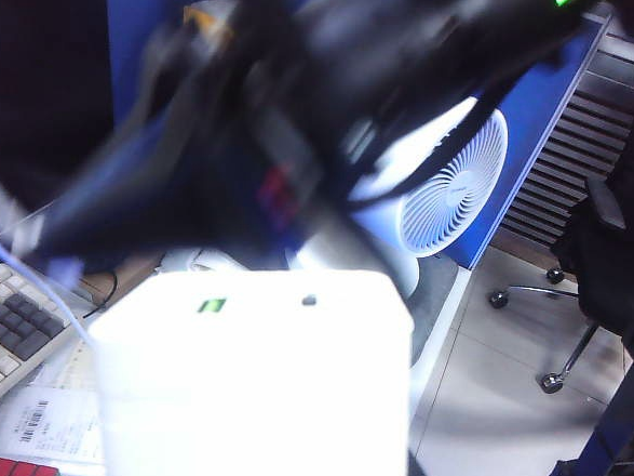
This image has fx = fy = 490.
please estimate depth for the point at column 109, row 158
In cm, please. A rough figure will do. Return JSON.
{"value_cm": 16}

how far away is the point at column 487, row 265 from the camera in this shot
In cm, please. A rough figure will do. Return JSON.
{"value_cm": 223}

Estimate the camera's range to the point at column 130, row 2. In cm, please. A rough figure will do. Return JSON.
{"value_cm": 71}

